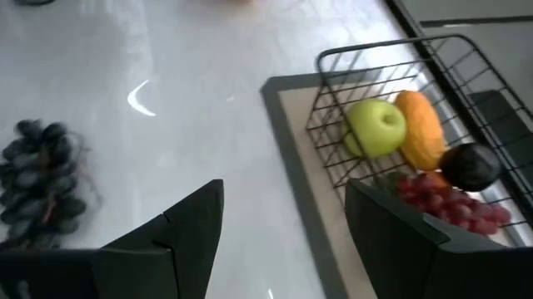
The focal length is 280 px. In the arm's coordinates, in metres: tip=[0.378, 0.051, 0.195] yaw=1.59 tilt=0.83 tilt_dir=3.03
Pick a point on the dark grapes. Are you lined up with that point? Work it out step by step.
Dark grapes: at (41, 166)
Spot straight below the gripper: (247, 249)
Error right in the image ≈ -0.193 m
Error up in the image ≈ 0.061 m
Image right, in the arm's axes = (cos(yaw), sin(yaw)) = (cos(1.59), sin(1.59)) = (-0.019, 1.000)
Image up, in the arm's axes = (-sin(yaw), cos(yaw)) = (-1.000, -0.019)
Move = error right × image right + error up × image up = -0.193 × (-0.019, 1.000) + 0.061 × (-1.000, -0.019) = (-0.057, -0.194) m
New position = tip + move = (0.378, 0.051) + (-0.057, -0.194) = (0.321, -0.143) m
Distance to move = √((-0.057)² + (-0.194)²) = 0.202 m
Lined up (within 0.02 m)? 0.202 ≥ 0.02, so no
